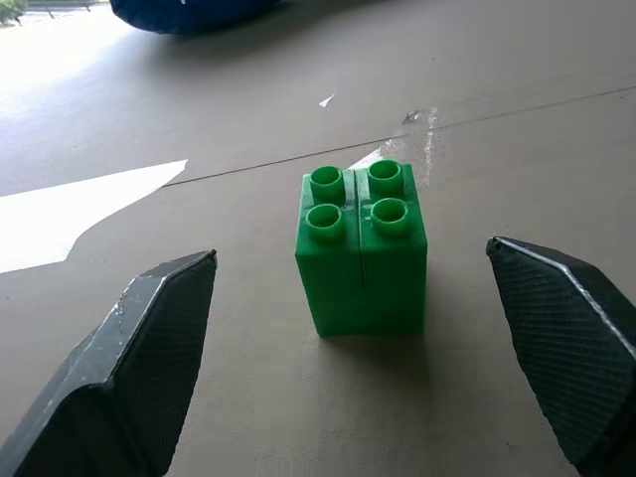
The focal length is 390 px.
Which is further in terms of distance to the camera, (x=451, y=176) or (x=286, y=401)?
(x=451, y=176)

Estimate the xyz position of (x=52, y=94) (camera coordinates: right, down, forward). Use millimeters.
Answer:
(-240, -131, 348)

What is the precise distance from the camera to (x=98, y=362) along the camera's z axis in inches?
2.29

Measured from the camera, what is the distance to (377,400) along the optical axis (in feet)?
0.364

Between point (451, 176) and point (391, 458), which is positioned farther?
point (451, 176)

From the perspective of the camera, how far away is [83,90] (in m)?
0.343

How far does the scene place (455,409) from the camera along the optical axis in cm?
10.4

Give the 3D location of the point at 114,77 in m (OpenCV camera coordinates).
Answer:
(-0.185, -0.148, 0.352)

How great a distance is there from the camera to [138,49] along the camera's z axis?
1.267 ft

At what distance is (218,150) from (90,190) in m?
0.077

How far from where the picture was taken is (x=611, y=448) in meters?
0.061

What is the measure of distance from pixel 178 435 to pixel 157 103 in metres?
0.285

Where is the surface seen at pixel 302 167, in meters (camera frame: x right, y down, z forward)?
(-0.008, -0.038, 0.205)

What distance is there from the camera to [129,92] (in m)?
0.324

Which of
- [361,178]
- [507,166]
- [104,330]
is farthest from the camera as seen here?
[507,166]

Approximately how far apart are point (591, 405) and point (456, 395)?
0.150ft

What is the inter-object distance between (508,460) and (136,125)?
29.1 cm

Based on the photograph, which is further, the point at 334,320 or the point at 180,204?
the point at 180,204

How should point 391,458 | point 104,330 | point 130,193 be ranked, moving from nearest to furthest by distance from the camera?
point 104,330 → point 391,458 → point 130,193

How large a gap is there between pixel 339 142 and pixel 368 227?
12.1cm

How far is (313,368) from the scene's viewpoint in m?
0.121

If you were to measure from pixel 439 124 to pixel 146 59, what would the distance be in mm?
296

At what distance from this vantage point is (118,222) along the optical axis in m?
0.198
